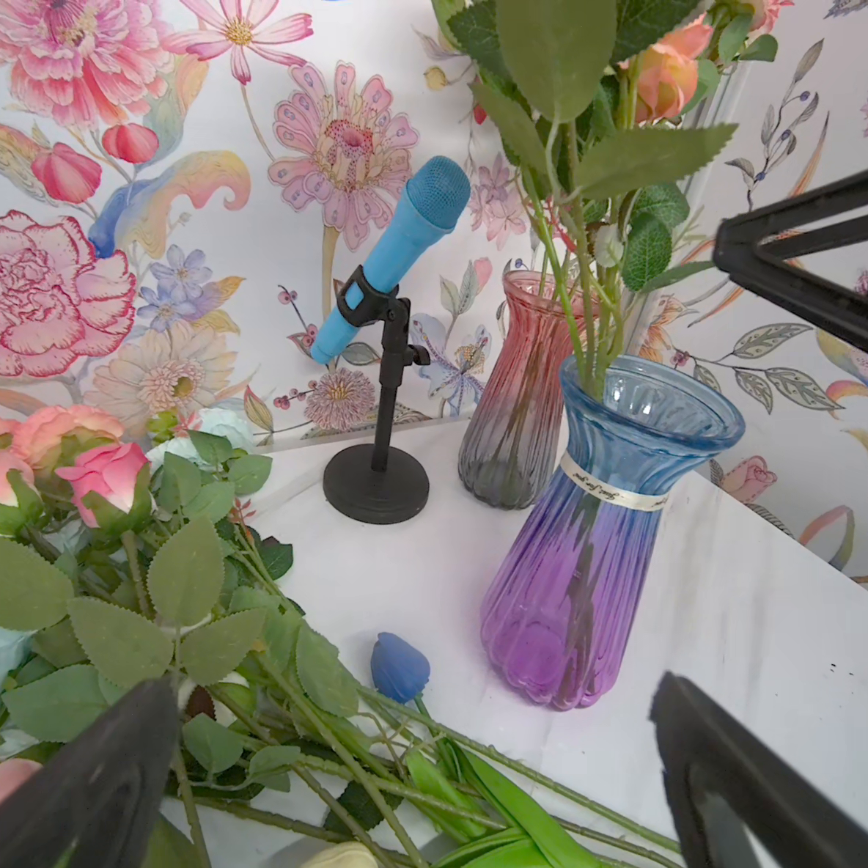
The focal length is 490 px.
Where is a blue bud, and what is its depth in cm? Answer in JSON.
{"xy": [401, 670], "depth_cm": 32.2}
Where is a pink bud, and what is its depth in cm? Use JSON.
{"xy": [127, 141], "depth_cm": 39.0}
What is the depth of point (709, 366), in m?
0.705
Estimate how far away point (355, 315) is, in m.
0.448
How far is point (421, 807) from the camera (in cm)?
26.8
